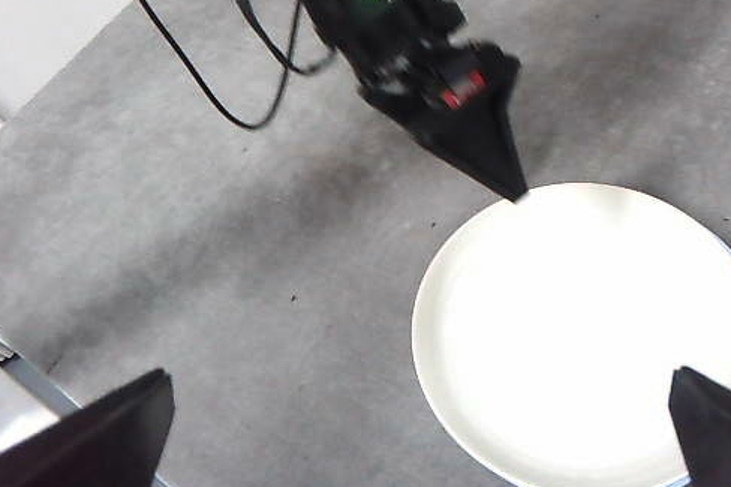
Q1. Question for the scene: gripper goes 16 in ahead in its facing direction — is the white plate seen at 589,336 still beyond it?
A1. no

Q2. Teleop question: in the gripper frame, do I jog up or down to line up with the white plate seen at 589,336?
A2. down

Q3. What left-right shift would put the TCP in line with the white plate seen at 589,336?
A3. 0.105 m to the right

